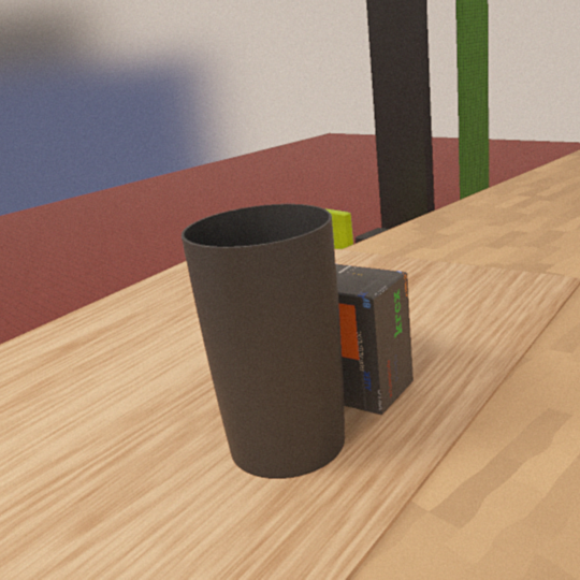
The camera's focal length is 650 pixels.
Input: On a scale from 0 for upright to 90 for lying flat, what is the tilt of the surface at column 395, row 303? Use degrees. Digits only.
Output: 0
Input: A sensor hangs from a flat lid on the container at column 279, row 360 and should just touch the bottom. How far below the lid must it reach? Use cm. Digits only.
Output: 10
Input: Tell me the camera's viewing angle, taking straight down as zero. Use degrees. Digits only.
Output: 69
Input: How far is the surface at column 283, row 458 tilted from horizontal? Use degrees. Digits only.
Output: 86
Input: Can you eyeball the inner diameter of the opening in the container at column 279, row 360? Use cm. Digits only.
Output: 6
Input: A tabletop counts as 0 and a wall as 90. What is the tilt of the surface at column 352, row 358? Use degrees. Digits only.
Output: 90
